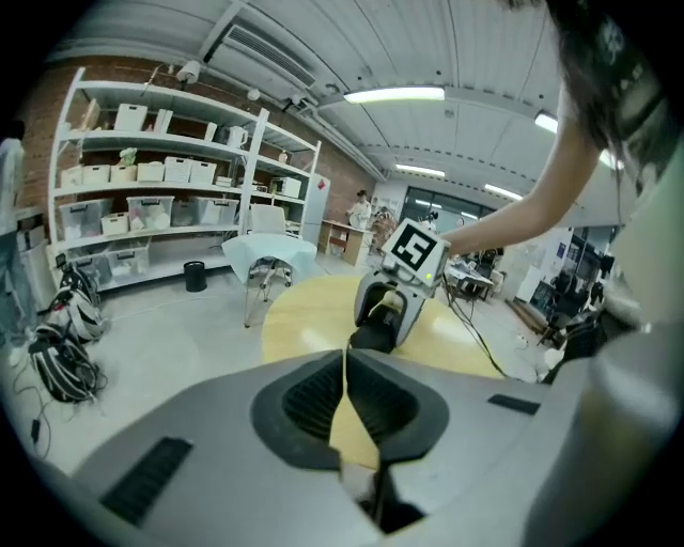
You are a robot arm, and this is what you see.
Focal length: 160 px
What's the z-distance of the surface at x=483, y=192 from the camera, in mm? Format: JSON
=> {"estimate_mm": 3548}
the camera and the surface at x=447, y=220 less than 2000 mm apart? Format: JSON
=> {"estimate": false}
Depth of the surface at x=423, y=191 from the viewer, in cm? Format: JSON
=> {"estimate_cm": 444.7}
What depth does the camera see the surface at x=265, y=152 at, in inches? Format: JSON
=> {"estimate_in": 78.2}
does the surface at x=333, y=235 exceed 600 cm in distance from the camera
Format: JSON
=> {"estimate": false}
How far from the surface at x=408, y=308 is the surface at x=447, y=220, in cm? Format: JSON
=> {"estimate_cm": 529.6}
